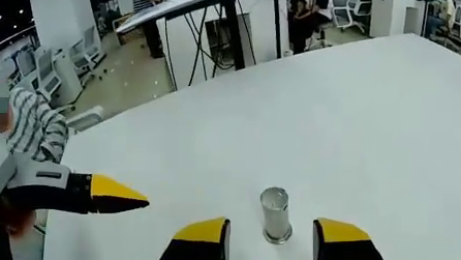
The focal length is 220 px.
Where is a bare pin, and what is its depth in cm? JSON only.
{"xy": [276, 213], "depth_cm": 14.1}
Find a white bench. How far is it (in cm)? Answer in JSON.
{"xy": [380, 131], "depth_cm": 27.6}
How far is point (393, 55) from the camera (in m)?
0.492
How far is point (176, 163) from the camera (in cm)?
26.8
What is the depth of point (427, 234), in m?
0.149
